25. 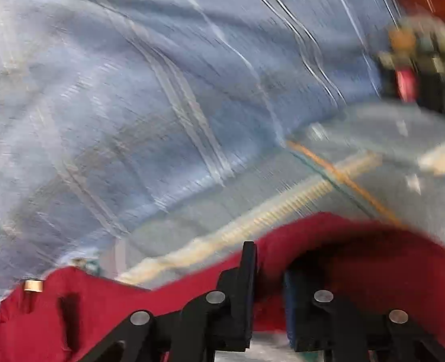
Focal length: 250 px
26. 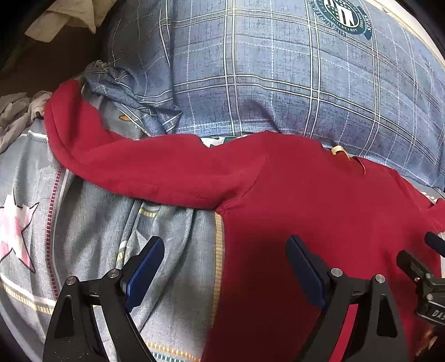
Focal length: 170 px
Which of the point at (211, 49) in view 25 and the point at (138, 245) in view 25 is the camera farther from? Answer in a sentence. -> Depth comparison of the point at (211, 49) in view 25 and the point at (138, 245) in view 25: the farther is the point at (138, 245) in view 25.
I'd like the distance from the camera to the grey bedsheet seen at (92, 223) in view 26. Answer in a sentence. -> Relative to the camera, the grey bedsheet seen at (92, 223) in view 26 sits at a depth of 0.164 metres.
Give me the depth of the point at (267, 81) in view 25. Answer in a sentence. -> The distance between the lens and the point at (267, 81) in view 25 is 0.236 metres.
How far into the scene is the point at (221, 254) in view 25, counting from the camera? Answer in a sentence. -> The distance from the camera to the point at (221, 254) in view 25 is 0.194 metres.
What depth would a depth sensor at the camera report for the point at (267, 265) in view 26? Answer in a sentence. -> The distance between the lens and the point at (267, 265) in view 26 is 0.142 metres.
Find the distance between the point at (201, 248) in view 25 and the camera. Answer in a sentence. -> The range from the camera to the point at (201, 248) in view 25 is 0.210 metres.
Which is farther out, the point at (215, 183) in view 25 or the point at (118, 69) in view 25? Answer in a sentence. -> Comparing the point at (118, 69) in view 25 and the point at (215, 183) in view 25, the more distant object is the point at (215, 183) in view 25.
